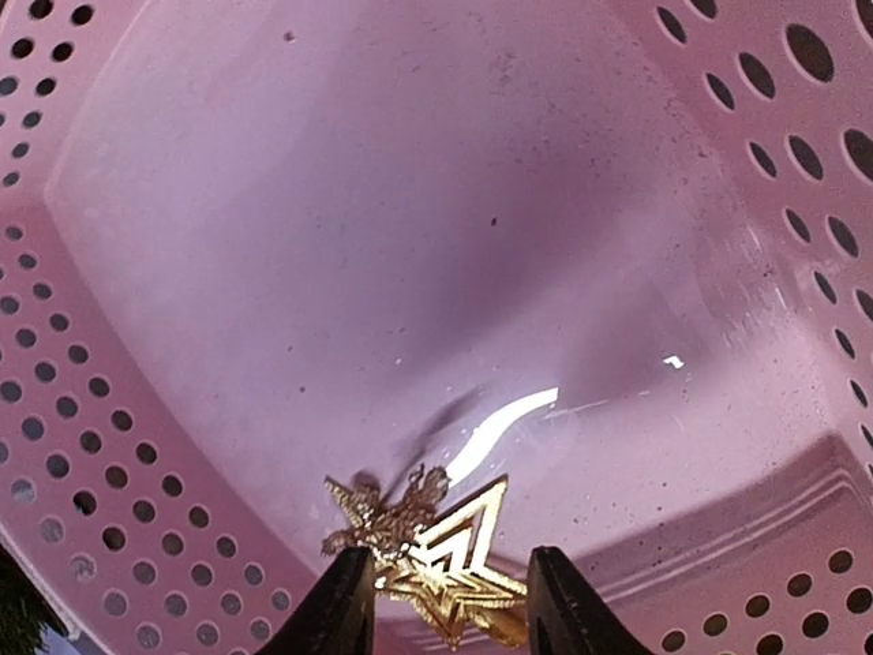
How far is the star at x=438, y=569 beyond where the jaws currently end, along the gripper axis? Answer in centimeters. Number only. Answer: 3.5
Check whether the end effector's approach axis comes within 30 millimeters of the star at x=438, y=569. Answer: no
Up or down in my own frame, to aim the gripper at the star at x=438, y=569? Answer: down
